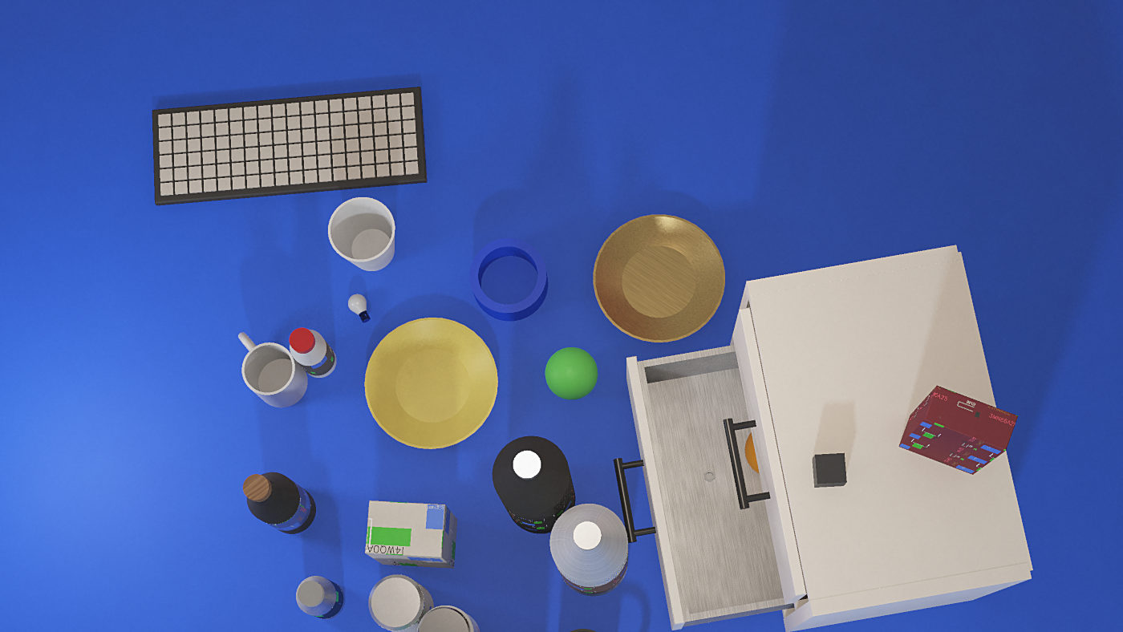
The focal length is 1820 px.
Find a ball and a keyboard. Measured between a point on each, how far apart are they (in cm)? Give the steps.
Ball: pixel (571, 373), depth ≈ 225.8 cm
Keyboard: pixel (289, 146), depth ≈ 238.9 cm
Difference across the image ≈ 47.3 cm
Depth difference = 238.9 - 225.8 = 13.1 cm
Total distance = √(difference across the image² + depth difference²) = √(47.3² + 13.1²) = 49.1 cm
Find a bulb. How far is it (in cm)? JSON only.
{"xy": [358, 306], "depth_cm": 233.3}
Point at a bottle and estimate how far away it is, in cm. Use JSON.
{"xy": [312, 352], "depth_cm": 222.9}
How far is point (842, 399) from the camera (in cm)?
196.2
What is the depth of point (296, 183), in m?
2.38
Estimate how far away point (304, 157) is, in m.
2.38
